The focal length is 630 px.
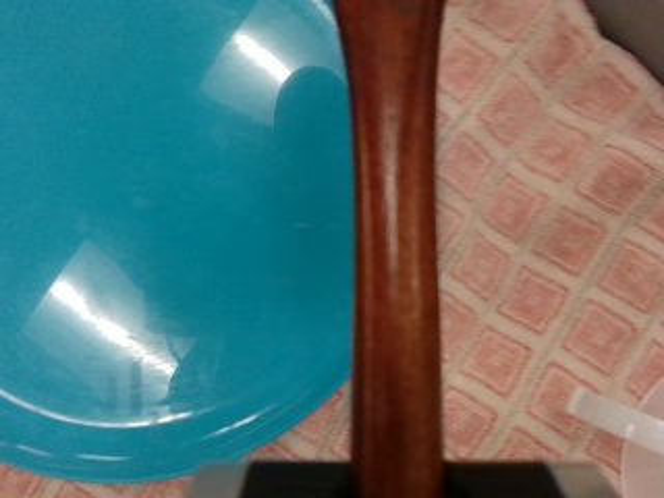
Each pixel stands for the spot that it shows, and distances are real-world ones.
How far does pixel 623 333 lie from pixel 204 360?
0.127m

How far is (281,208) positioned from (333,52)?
50mm

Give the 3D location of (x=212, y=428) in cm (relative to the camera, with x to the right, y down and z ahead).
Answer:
(-3.8, 5.3, 18.8)

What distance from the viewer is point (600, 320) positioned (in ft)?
0.636

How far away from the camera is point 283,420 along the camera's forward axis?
0.614ft

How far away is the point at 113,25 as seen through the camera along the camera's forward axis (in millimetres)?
191

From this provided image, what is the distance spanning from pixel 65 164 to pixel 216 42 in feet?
0.190

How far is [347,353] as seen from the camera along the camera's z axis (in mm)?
189

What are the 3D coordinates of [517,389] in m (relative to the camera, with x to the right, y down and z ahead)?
(0.053, 0.042, 0.192)

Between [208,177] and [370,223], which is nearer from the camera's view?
[370,223]

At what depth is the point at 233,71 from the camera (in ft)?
0.630

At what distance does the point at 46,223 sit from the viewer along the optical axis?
189 mm

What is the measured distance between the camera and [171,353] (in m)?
0.190

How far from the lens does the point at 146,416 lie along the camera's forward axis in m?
0.189

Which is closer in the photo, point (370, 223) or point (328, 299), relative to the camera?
point (370, 223)

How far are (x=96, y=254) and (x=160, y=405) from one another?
4.9cm

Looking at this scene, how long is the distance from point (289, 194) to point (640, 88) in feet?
0.374

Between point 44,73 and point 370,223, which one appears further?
point 44,73

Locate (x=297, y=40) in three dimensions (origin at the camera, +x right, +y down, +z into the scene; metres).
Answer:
(-0.014, -0.063, 0.193)

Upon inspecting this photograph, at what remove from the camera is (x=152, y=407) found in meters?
0.189

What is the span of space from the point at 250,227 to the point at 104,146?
0.049 metres
